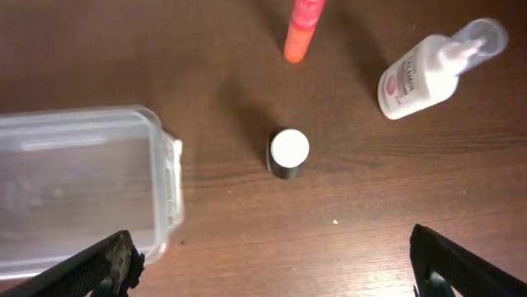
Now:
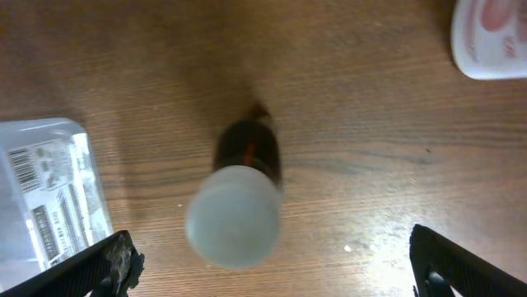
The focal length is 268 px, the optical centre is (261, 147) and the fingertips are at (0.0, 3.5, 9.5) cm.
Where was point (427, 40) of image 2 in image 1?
[366, 100]
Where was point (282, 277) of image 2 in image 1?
[294, 245]
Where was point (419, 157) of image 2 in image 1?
[371, 162]
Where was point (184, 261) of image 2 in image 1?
[227, 234]
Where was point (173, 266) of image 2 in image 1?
[219, 238]
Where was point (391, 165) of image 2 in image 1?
[356, 167]
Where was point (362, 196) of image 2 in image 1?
[341, 186]
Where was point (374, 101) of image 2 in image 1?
[343, 131]
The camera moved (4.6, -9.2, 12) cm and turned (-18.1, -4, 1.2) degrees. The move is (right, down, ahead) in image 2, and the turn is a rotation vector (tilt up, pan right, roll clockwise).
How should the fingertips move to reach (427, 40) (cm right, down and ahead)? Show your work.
Same point in image 1: (366, 100)
Lens distortion: small
Without the rotation = (366, 100) rotated by (18.1, 4, -1.2) degrees = (400, -2)
Parallax in y = -2 - 40 = -42 px
Pixels from centre = -2 - 147 = -149 px
Depth = (focal length · move down - pixels from centre · move ahead) / parallax = (268 · (-9.2) - (-149) · 12) / (-42) = (-2465.6 - (-1788)) / (-42) = -677.6 / (-42) = 16.1 cm
Right of the camera ≈ 10.1 cm
Down from the camera ≈ -6.5 cm
From the fingertips = (right, down, depth) - fingertips = (10.1, -6.5, 16.1) - (0.0, 3.5, 9.5) = (10.1, -10.0, 6.6) cm
If I closed now, would that point be between the fingertips? no
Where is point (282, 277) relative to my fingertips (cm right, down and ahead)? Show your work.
Same point in image 1: (294, 245)
Lens distortion: small
Without the rotation = (294, 245) rotated by (18.1, 4, -1.2) degrees = (312, 156)
Parallax in y = 156 - 277 = -121 px
Pixels from centre = 156 - 147 = 9 px
Depth = (focal length · move down - pixels from centre · move ahead) / parallax = (268 · (-9.2) - 9 · 12) / (-121) = (-2465.6 - 108) / (-121) = -2573.6 / (-121) = 21.3 cm
Right of the camera = (x - centre x) · depth / focal length = (282 - 261) · 21.3 / 268 = 1.7 cm
Down from the camera = (y - centre y) · depth / focal length = (277 - 147) · 21.3 / 268 = 10.3 cm
From the fingertips = (right, down, depth) - fingertips = (1.7, 10.3, 21.3) - (0.0, 3.5, 9.5) = (1.7, 6.8, 11.8) cm
If I closed now, would that point be between the fingertips? no
